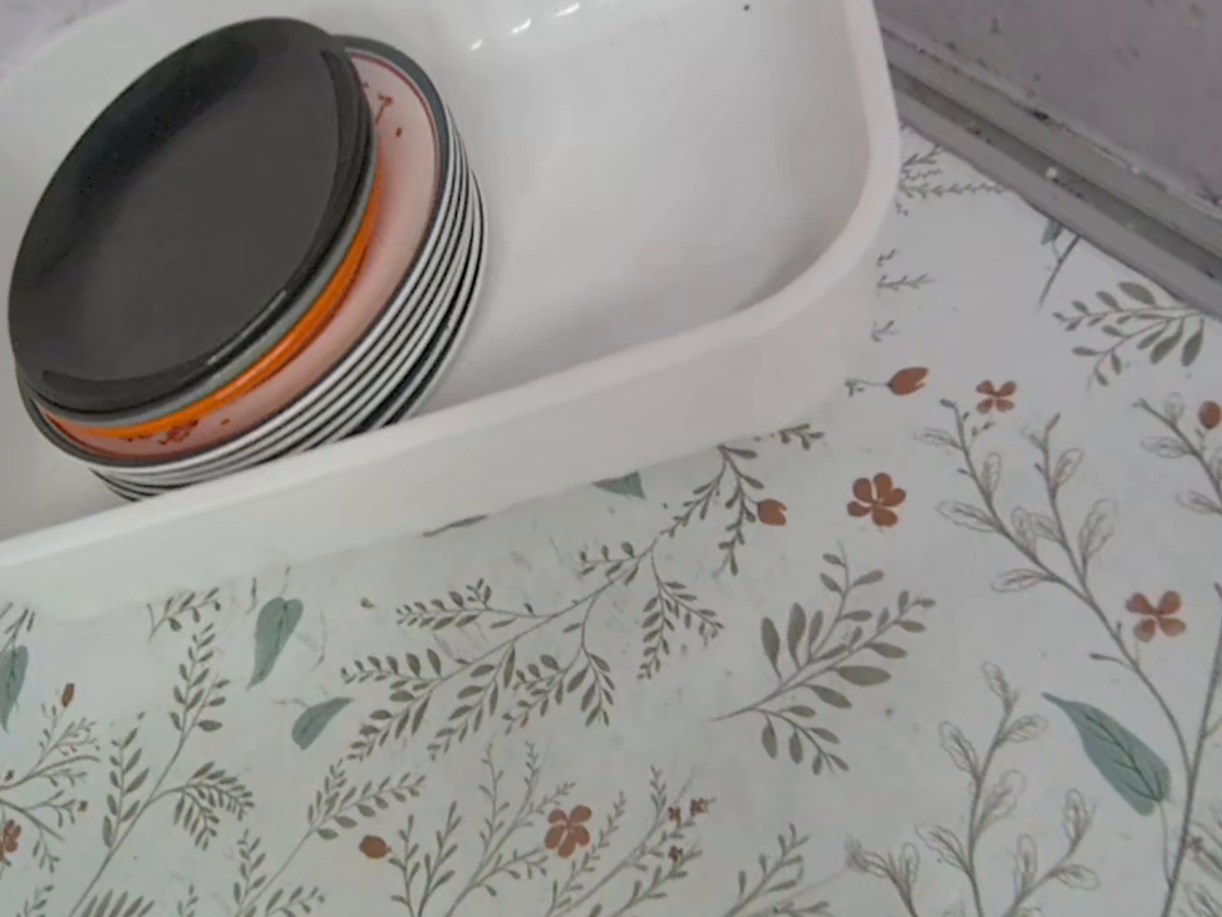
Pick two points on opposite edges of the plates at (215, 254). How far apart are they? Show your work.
Physical span: about 17.4 cm
Edges: (6, 321), (474, 172)
Apparent span = sqrt((474 - 6)^2 + (321 - 172)^2) = 491 px
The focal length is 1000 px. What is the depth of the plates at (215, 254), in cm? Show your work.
Depth = focal length * physical span / apparent span = 1000 * 17.4 / 491 = 35.4 cm
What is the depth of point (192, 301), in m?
0.326
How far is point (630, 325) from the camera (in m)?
0.349
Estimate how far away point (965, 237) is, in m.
0.320
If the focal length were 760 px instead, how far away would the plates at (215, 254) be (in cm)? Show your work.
Depth = focal length * physical span / apparent span = 760 * 17.4 / 491 = 26.9 cm
